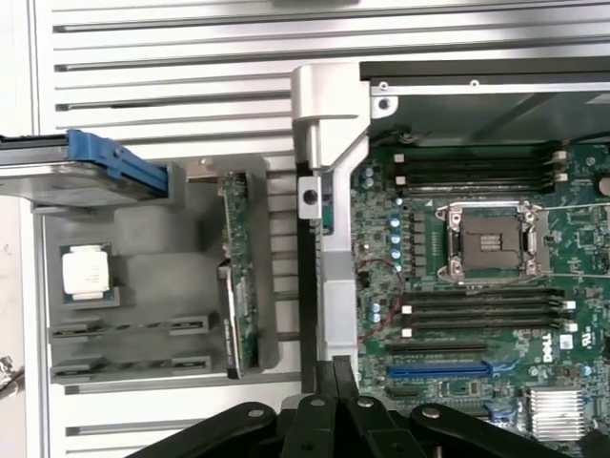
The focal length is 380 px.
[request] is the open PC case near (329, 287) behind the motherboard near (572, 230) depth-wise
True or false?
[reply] false
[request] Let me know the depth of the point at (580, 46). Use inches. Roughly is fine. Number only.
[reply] 15
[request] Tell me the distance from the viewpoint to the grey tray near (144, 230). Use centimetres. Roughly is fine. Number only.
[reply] 32
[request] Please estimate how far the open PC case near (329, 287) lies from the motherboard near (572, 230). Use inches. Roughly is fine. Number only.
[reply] 11
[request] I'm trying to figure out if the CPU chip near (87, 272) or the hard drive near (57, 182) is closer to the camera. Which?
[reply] hard drive
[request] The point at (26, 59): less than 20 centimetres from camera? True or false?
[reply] false
